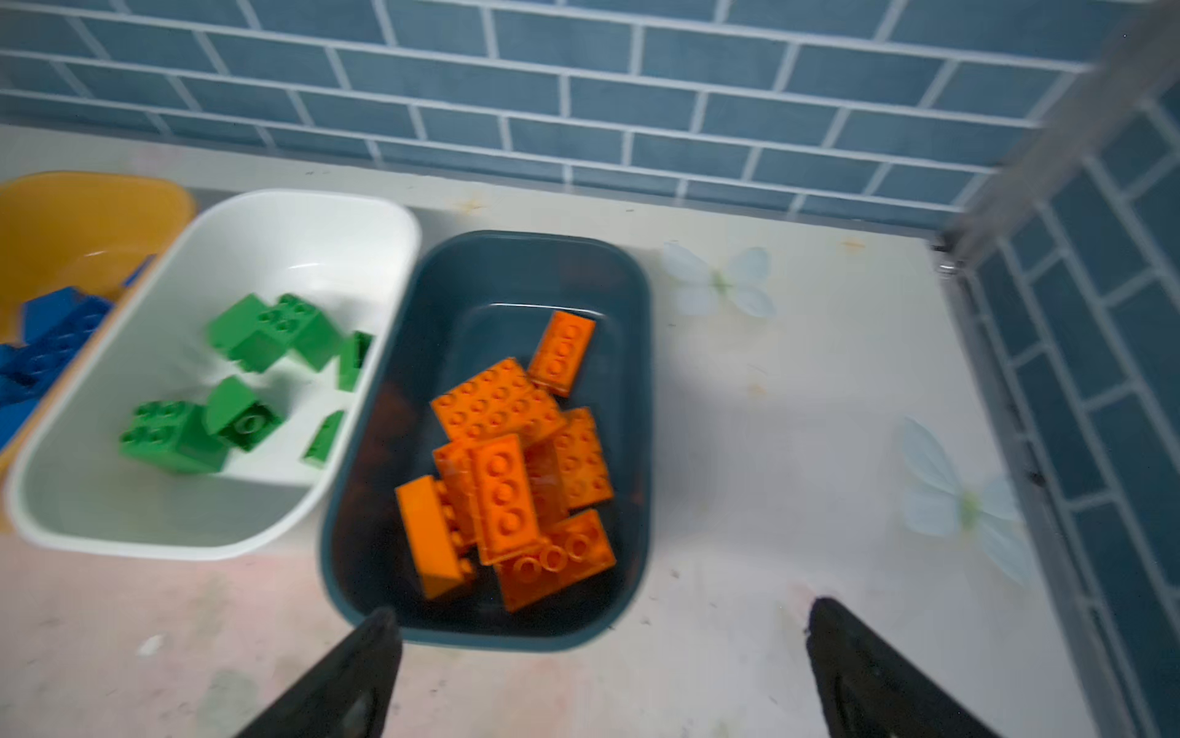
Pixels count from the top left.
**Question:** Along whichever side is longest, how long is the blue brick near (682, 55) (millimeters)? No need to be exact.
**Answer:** 112

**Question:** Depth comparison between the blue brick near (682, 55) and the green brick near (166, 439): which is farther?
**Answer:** blue brick

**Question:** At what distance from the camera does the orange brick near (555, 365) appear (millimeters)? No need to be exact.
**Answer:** 318

